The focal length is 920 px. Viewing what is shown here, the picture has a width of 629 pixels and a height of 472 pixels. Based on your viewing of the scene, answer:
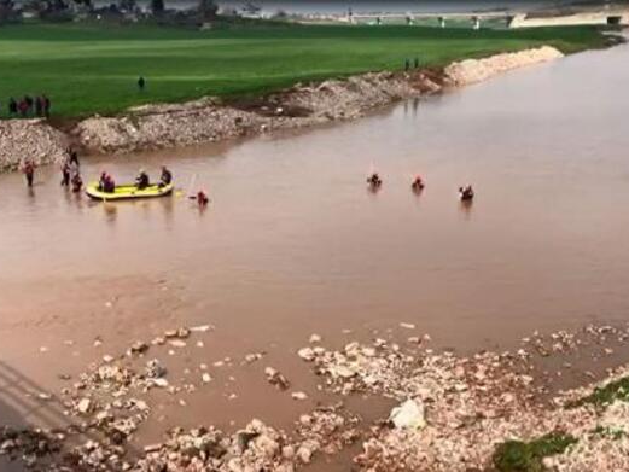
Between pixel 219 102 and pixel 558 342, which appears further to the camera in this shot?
pixel 219 102

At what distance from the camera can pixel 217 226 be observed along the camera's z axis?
3677 cm

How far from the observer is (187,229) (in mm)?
36284

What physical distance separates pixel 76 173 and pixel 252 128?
1869cm

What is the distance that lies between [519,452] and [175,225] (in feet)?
72.7

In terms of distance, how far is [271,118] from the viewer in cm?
6299

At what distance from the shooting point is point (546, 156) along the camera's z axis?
167 feet

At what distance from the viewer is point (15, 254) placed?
32.9 meters

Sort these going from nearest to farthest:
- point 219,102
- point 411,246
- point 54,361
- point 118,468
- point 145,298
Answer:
point 118,468 → point 54,361 → point 145,298 → point 411,246 → point 219,102

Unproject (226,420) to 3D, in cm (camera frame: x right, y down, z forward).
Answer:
(-191, 401, 1997)

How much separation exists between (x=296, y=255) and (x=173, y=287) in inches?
203

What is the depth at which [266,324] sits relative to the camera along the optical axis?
25.7 metres

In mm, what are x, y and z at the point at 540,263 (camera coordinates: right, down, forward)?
(7528, 927, 31173)

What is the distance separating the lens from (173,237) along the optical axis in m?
35.3

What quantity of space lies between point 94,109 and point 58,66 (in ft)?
74.0

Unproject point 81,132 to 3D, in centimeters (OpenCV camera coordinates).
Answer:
(-1366, -609, 5358)

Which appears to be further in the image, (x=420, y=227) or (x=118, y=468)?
(x=420, y=227)

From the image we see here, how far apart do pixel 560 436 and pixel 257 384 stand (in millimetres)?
7127

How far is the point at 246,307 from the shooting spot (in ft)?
89.4

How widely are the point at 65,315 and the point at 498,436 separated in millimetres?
13630

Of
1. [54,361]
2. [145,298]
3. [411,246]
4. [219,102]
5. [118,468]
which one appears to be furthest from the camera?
[219,102]

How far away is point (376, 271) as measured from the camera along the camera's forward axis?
30.6m

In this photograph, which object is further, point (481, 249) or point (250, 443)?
point (481, 249)
